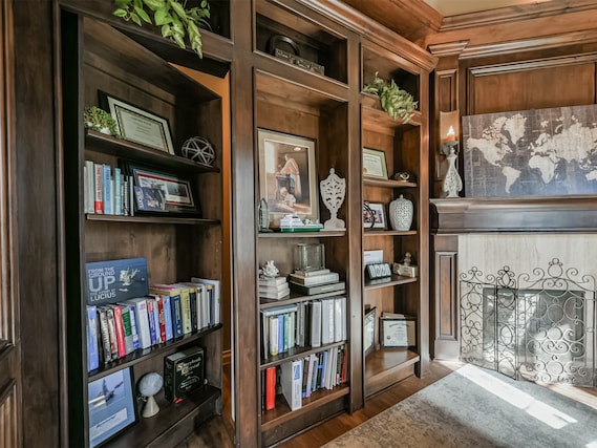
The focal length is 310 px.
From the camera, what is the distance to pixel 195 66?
1675 mm

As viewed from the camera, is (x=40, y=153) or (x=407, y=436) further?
(x=407, y=436)

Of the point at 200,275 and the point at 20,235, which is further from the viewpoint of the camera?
the point at 200,275

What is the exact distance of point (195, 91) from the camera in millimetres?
1828

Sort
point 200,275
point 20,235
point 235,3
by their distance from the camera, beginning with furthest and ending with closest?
point 200,275 → point 235,3 → point 20,235

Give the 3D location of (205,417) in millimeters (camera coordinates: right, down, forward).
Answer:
(-564, 1177, 1904)

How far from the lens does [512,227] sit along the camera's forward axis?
250 centimetres

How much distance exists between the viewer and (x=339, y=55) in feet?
6.78

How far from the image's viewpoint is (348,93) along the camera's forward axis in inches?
79.5

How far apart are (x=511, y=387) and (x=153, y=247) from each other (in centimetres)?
271

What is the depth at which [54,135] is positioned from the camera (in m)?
1.15

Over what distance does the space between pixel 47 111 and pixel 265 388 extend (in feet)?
5.62

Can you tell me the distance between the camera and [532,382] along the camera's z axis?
232 cm

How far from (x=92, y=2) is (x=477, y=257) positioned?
299 centimetres

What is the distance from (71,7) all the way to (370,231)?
200 centimetres

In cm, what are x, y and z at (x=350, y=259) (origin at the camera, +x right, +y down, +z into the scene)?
(35, 24, 204)

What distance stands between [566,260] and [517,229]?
458mm

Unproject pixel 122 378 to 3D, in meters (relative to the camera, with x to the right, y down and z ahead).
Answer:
(-0.89, 0.78, 1.60)

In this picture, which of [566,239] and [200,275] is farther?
[566,239]

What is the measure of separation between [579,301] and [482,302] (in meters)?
0.72

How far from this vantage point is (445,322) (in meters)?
2.67

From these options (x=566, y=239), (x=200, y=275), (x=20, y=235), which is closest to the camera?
(x=20, y=235)

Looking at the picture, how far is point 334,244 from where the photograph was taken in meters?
2.12
